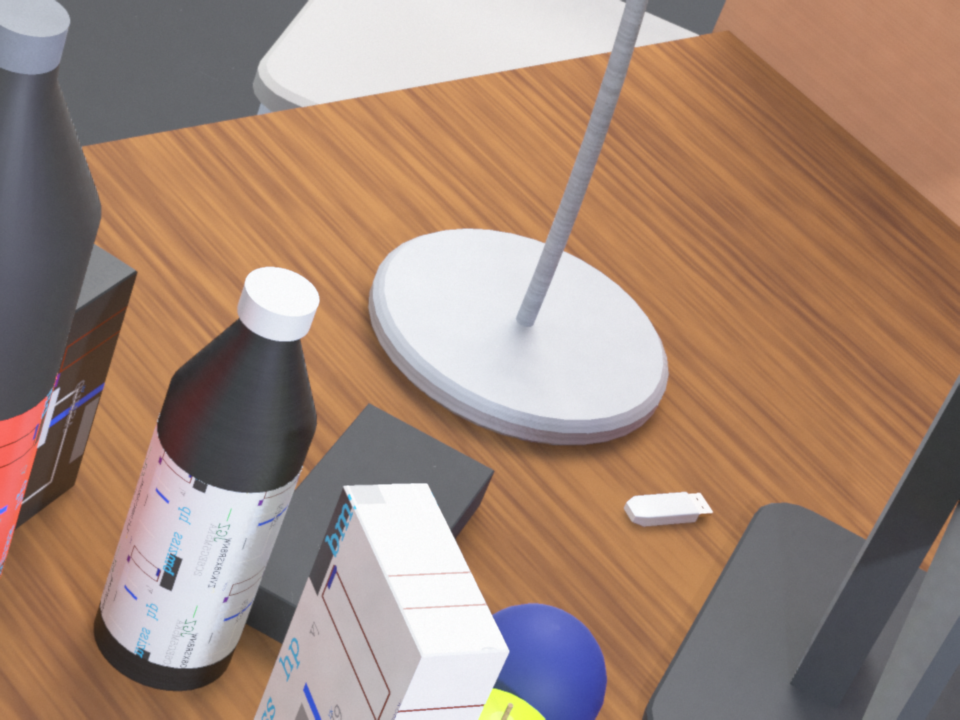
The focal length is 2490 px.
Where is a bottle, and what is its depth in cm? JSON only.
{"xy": [212, 493], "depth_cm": 100.7}
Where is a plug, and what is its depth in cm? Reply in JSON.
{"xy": [666, 509], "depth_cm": 127.3}
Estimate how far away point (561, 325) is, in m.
1.350
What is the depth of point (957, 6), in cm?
157.6
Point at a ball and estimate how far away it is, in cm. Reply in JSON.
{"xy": [551, 662], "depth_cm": 107.4}
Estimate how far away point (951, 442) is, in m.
1.097
